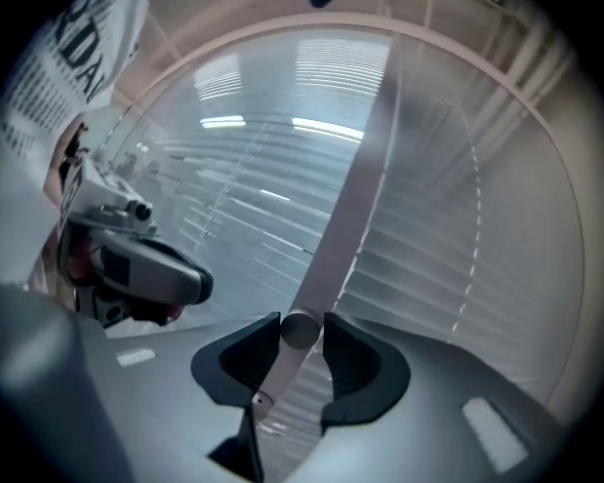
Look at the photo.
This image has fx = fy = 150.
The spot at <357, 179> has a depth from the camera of 13.4 centimetres.
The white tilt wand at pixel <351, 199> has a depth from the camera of 13.2 centimetres.
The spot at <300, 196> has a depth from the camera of 18.6 centimetres.
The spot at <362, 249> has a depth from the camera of 15.5 centimetres.
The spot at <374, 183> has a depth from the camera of 13.1 centimetres.
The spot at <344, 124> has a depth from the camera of 19.3 centimetres.
